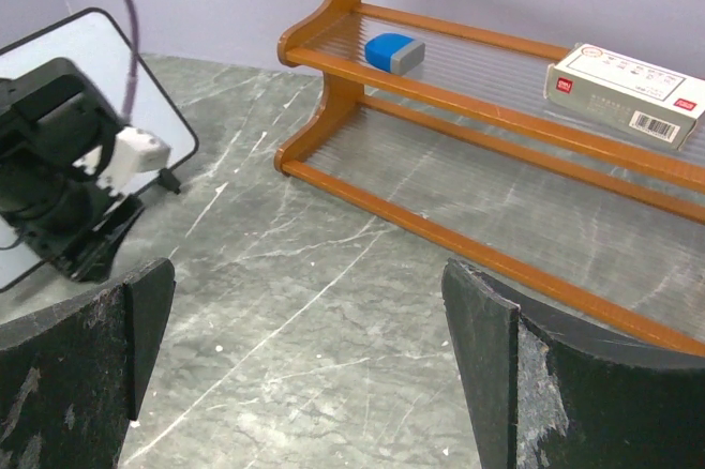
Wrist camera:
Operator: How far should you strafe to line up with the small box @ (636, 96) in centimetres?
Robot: Right 24.5 cm.
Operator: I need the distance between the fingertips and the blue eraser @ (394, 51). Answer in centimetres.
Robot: 36.5 cm.
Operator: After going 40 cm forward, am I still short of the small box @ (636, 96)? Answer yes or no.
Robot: No.
